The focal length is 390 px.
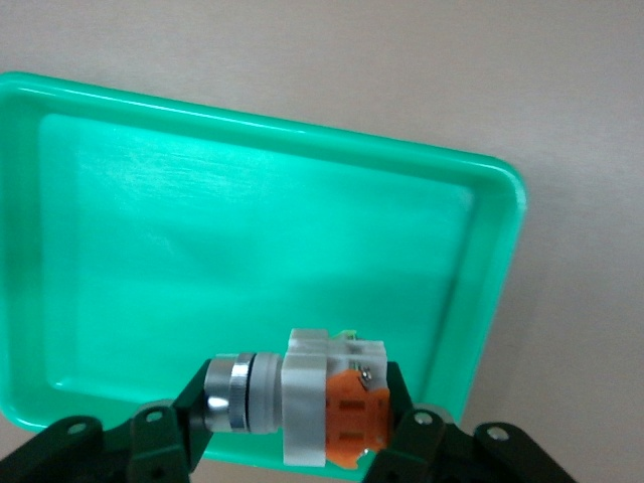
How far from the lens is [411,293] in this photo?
0.281 m

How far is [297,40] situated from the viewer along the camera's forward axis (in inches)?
9.38

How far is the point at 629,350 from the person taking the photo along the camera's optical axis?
0.294 meters

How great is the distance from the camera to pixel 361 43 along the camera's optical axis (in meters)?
0.239

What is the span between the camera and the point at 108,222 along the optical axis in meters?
0.267

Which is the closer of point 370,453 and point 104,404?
point 370,453

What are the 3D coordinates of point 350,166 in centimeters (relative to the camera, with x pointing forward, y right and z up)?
(25.7, 1.7, 5.2)

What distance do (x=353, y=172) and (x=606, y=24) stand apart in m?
0.176

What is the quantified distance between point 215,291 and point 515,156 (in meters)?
0.225

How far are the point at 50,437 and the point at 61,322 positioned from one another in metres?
0.226

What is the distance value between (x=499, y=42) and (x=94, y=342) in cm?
34.9

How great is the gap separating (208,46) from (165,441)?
0.225 meters

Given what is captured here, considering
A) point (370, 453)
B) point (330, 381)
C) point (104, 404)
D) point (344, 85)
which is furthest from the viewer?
point (104, 404)

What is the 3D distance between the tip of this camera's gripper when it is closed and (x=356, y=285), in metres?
0.124

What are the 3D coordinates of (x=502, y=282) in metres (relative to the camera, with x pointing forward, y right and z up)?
(0.255, 0.117, -0.024)

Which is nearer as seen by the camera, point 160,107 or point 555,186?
point 160,107

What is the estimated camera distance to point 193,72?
0.243 m

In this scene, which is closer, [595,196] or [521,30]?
[521,30]

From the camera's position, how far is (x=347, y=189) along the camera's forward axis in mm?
261

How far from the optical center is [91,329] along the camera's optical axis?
28.9cm

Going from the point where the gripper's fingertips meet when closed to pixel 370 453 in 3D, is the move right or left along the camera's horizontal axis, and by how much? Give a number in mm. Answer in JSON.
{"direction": "right", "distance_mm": 29}

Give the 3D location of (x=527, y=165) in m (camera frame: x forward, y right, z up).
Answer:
(0.257, 0.135, 0.053)

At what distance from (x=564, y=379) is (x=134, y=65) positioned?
0.379 meters

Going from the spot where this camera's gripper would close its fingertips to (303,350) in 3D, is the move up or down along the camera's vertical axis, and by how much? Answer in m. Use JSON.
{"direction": "up", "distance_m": 0.027}

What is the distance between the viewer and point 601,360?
29.6cm

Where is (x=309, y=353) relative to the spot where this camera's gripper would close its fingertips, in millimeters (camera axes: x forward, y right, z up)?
(-36, 5, 27)

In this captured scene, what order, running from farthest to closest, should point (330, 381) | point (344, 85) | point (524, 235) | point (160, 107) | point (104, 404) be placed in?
point (104, 404)
point (524, 235)
point (344, 85)
point (160, 107)
point (330, 381)
